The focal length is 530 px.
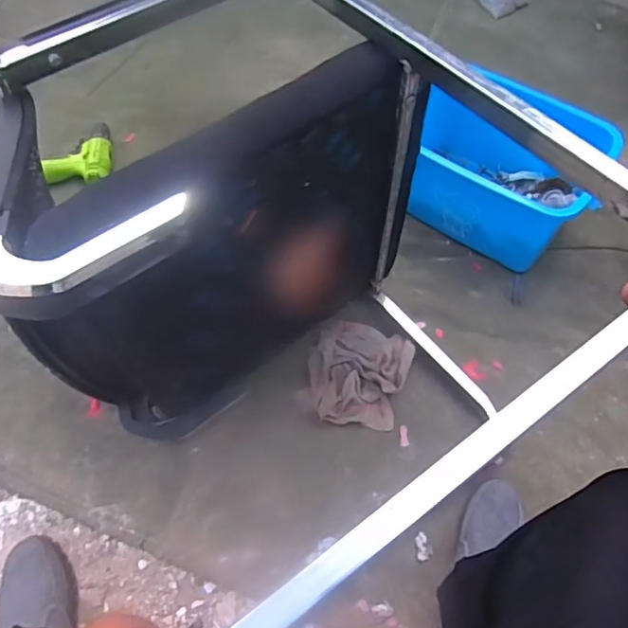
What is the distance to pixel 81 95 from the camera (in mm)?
1267

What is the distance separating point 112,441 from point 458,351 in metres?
0.610

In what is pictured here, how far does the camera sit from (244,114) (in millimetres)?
499

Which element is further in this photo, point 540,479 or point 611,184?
point 540,479

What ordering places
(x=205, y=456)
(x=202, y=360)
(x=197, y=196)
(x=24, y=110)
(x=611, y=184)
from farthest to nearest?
(x=205, y=456) > (x=202, y=360) > (x=24, y=110) > (x=197, y=196) > (x=611, y=184)

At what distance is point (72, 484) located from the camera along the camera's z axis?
857mm

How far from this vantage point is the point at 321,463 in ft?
2.811

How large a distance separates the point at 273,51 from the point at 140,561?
127.9cm

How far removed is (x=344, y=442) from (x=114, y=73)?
3.443ft

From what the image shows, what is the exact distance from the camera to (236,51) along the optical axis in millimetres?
1435

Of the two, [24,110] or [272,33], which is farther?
[272,33]

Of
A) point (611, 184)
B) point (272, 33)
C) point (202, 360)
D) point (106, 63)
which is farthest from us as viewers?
point (272, 33)

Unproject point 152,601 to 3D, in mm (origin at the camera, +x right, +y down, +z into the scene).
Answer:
(-229, 410, 785)

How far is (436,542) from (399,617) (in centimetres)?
11.4

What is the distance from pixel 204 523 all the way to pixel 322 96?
64.7 centimetres

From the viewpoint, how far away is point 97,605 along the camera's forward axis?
2.559 ft

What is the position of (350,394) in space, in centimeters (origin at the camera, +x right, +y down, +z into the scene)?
(6.3, 13.5, 89.8)

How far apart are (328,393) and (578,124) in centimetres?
66.4

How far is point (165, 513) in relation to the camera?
842 mm

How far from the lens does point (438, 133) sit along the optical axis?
3.856ft

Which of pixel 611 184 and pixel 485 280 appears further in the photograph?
pixel 485 280

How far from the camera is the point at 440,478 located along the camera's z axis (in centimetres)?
33.9

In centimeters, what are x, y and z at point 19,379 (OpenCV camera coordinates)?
(-49.6, 11.0, 92.7)
